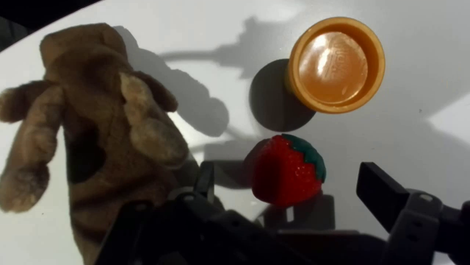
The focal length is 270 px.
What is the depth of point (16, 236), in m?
0.20
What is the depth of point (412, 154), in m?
0.21
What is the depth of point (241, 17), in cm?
19.4
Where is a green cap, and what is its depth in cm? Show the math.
Position in the image: (314, 156)
Edge pixels: (292, 135), (325, 174)
Apparent span = √((325 − 292)² + (174 − 135)²) = 51 px
Physical span ≈ 3.2 cm
Distance = focal length × physical span ÷ apparent span = 270 × 3.2 ÷ 51 = 16.9 cm
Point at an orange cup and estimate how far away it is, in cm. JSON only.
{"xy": [334, 67], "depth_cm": 15.0}
